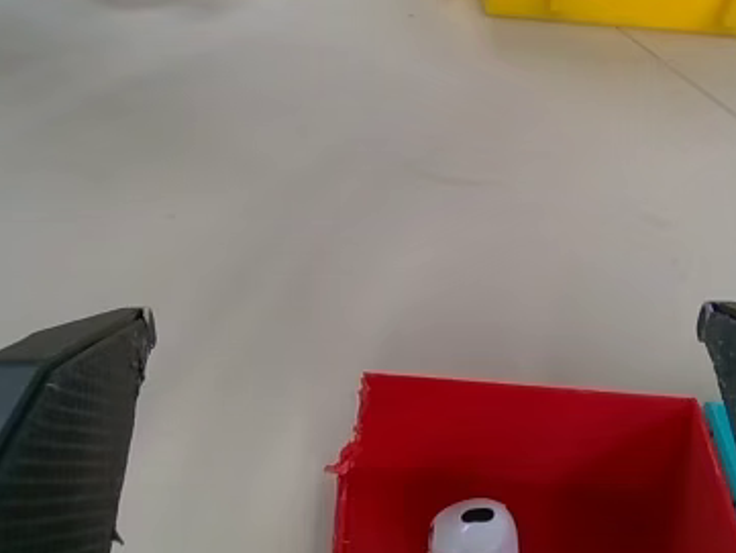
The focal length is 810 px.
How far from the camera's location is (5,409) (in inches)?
2.73

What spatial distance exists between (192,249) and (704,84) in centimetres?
25.7

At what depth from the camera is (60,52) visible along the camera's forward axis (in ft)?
1.106

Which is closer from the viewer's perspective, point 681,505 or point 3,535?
point 3,535

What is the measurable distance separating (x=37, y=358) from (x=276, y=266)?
0.174 metres

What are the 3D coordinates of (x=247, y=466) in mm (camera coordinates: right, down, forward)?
(-29, 46, 194)

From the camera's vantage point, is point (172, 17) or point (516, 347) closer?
point (516, 347)

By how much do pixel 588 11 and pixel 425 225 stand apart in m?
0.195

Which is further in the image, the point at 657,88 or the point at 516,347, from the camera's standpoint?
the point at 657,88

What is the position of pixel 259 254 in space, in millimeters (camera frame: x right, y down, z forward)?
(-33, -7, 253)

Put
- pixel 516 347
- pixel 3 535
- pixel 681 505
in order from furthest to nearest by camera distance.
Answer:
pixel 516 347 → pixel 681 505 → pixel 3 535

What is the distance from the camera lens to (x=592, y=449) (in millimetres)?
187

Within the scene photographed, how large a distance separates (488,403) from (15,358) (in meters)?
0.122

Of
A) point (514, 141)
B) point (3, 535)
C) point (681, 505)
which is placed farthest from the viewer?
point (514, 141)

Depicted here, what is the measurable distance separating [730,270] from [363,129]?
0.143m

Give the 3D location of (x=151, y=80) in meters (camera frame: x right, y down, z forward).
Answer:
(-0.086, -0.079, 0.325)

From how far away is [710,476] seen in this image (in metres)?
0.170

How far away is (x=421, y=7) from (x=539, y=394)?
276mm

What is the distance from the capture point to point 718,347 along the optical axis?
100 millimetres

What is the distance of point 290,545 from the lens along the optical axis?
0.180 meters

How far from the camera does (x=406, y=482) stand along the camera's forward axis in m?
0.193

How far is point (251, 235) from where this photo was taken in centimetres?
26.0

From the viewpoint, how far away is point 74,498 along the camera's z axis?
7.7cm
